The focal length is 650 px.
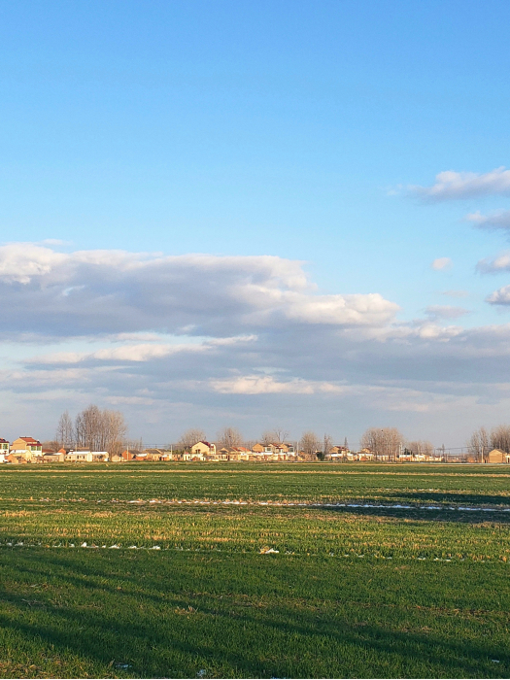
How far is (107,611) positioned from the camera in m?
10.8

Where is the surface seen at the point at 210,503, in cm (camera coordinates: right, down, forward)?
(-245, 896, 3531)

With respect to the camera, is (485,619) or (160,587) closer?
(485,619)

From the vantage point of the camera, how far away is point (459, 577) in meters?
14.5

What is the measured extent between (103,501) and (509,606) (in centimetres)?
2882

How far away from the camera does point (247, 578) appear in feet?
45.7

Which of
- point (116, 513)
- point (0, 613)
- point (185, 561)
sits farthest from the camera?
point (116, 513)

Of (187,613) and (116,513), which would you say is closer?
(187,613)

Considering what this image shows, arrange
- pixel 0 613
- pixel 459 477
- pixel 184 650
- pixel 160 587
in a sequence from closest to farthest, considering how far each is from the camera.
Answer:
pixel 184 650, pixel 0 613, pixel 160 587, pixel 459 477

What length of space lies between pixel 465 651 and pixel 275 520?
18.0 meters

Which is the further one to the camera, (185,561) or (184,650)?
(185,561)

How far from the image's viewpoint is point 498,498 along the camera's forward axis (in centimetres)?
4109

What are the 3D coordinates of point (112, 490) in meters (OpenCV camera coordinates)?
(-10.70, 11.24, 48.34)

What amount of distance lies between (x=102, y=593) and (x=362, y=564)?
6.71 metres

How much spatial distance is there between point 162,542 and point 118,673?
11.8m

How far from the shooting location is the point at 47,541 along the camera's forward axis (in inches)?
769

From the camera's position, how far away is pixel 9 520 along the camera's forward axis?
2609cm

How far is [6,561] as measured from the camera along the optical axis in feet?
52.0

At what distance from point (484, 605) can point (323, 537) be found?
9335mm

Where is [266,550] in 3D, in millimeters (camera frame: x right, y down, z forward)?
(325, 5871, 18016)

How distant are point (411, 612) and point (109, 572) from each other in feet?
22.3

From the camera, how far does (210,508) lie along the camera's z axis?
32.3 metres

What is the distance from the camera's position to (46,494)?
4262cm
